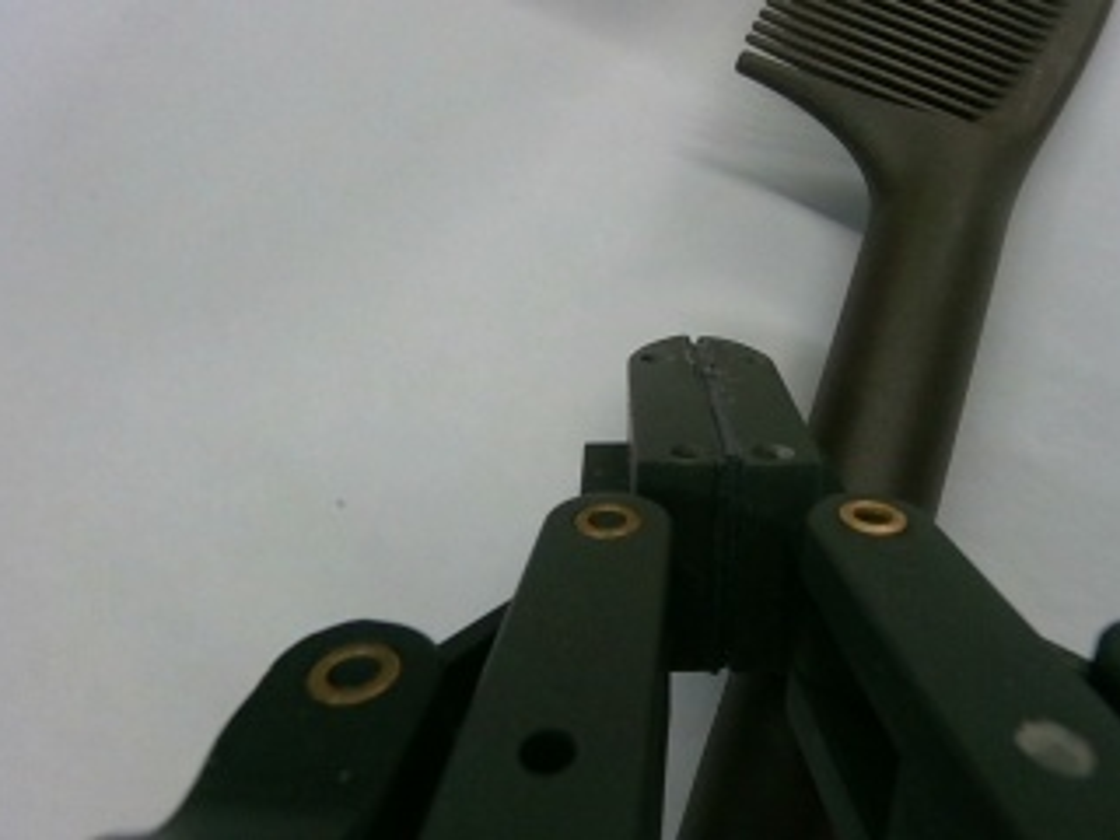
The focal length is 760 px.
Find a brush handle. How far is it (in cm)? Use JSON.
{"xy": [894, 376], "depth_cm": 9.3}
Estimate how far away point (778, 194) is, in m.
0.124
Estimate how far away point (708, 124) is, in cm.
13.1
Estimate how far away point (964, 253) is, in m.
0.097
